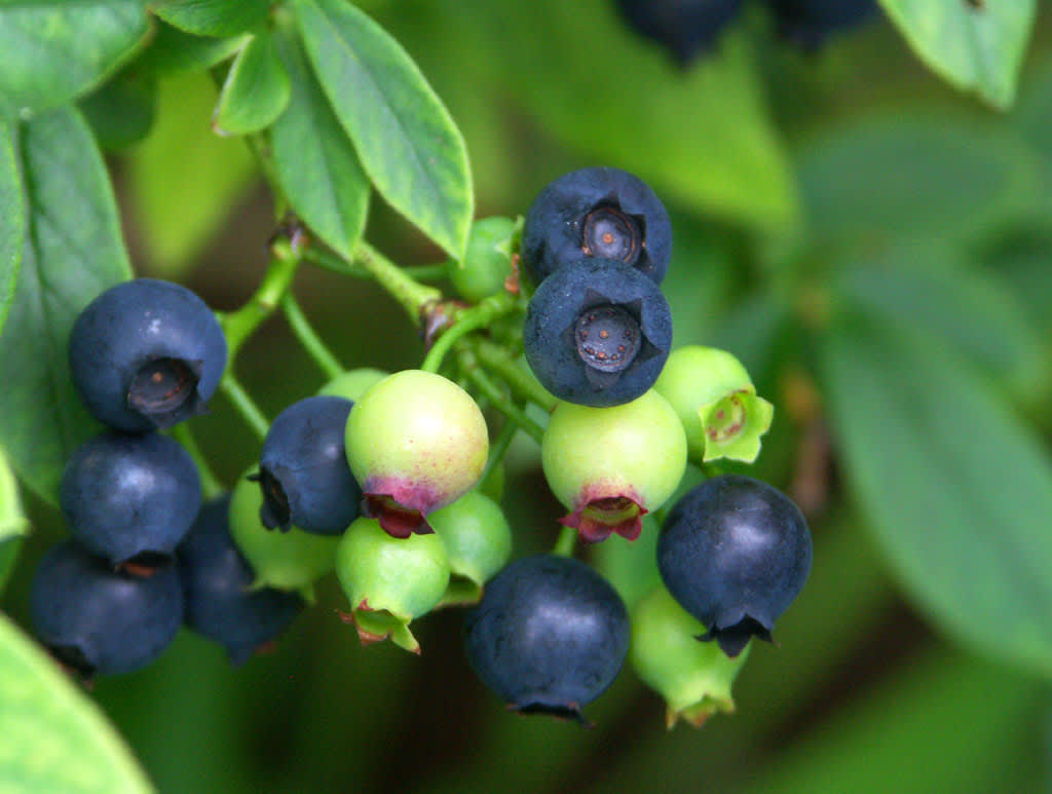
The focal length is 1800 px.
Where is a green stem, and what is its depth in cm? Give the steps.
Pixel: (262, 298)
Opposite edges: (227, 358), (295, 247)
Span in the image = √((295 - 227)² + (358 - 247)²) = 130 px
Actual span ≈ 1.2 cm
Distance = focal length · actual span / span in the image = 1800 · 1.2 / 130 = 16.6 cm
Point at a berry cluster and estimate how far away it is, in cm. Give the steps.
Pixel: (443, 479)
Opposite edges: (64, 504), (753, 457)
Span in the image = √((753 - 64)² + (504 - 457)²) = 691 px
Actual span ≈ 5.8 cm
Distance = focal length · actual span / span in the image = 1800 · 5.8 / 691 = 15.1 cm
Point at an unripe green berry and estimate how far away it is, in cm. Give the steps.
Pixel: (413, 447)
Opposite edges: (395, 535), (433, 373)
Span in the image = √((433 - 395)² + (535 - 373)²) = 166 px
Actual span ≈ 1.3 cm
Distance = focal length · actual span / span in the image = 1800 · 1.3 / 166 = 14.1 cm
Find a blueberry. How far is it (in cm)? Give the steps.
Pixel: (736, 557)
Opposite edges: (734, 475), (738, 653)
Span in the image = √((738 - 734)² + (653 - 475)²) = 178 px
Actual span ≈ 1.5 cm
Distance = focal length · actual span / span in the image = 1800 · 1.5 / 178 = 15.2 cm
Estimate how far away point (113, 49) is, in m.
0.146
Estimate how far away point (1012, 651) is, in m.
0.236
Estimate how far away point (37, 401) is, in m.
0.157
